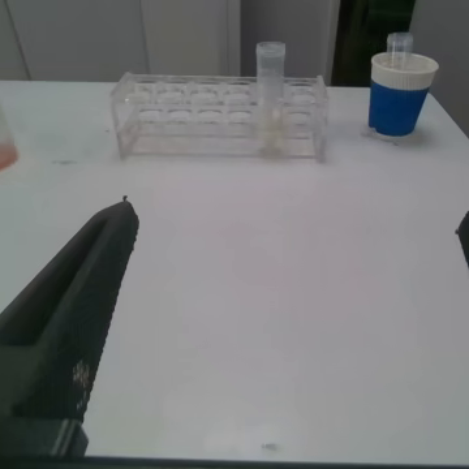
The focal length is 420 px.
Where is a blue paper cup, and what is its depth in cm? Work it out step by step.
Location: (400, 85)
Endpoints: (370, 93), (426, 96)
Apparent size = √((426 − 370)² + (96 − 93)²) = 56 px
Physical size ≈ 6.5 cm
Distance from the camera = focal length × physical size / apparent size = 420 × 6.5 / 56 = 48.8 cm
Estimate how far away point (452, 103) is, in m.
1.562
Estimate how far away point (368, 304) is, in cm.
32.6
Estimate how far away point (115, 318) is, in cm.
31.2
